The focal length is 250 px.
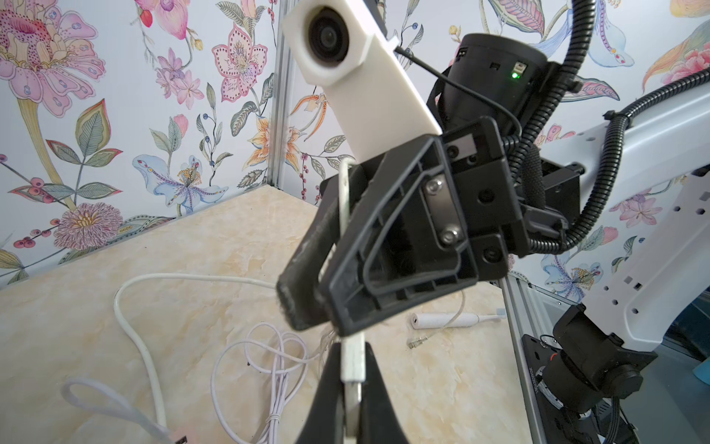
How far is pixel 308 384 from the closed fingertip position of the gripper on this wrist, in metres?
0.281

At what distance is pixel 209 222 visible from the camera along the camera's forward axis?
55.9 centimetres

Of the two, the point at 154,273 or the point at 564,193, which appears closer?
the point at 564,193

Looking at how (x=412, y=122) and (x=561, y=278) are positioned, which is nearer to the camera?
(x=412, y=122)

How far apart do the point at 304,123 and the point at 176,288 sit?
534 millimetres

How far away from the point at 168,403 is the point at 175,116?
466mm

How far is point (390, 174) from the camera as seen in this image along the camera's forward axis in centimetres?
9.7

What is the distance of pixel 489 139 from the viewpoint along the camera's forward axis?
10.9 centimetres

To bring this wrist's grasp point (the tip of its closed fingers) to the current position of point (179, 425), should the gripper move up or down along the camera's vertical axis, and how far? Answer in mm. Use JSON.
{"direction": "down", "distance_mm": 154}

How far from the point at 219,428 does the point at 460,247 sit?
318 mm

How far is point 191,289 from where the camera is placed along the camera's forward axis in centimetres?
40.2

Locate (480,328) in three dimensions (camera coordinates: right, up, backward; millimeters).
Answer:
(248, -202, -478)

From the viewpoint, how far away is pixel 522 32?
50.1 cm

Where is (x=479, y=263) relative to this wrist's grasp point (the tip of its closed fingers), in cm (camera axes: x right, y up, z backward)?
(5.6, 3.1, -1.4)

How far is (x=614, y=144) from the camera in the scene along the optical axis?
18.9cm

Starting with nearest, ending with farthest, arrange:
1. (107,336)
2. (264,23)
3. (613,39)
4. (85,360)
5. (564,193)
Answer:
(564,193) < (85,360) < (107,336) < (613,39) < (264,23)

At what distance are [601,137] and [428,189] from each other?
211 millimetres

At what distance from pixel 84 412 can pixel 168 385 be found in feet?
0.224

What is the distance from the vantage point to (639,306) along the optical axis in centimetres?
28.4

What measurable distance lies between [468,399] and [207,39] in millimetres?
755

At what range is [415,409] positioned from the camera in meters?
0.329

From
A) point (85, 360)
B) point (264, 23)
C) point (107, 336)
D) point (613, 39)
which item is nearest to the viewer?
point (85, 360)

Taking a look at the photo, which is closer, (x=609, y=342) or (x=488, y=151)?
(x=488, y=151)

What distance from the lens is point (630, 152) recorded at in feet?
0.620

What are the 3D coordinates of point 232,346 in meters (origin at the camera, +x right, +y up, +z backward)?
(-0.163, -0.166, -0.339)

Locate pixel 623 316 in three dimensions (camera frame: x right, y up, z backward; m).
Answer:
(0.323, -0.111, -0.295)

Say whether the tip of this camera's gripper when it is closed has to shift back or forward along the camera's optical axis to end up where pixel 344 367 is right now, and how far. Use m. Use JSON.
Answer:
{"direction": "back", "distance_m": 0.024}
